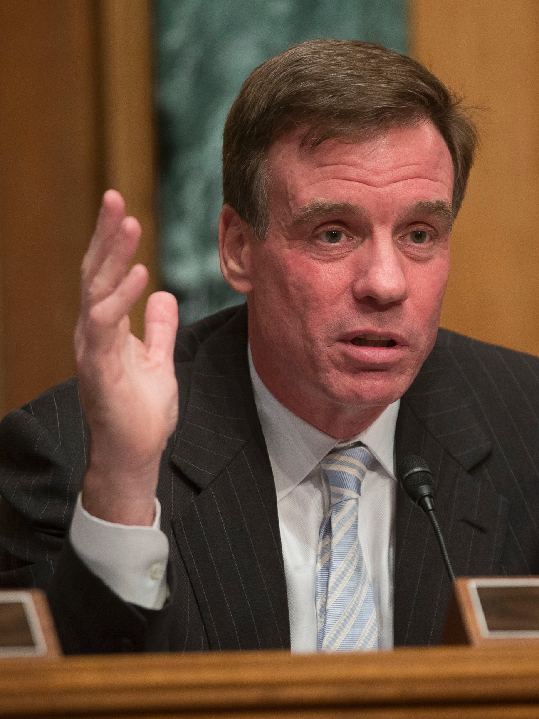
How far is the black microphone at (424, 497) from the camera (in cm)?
421.5
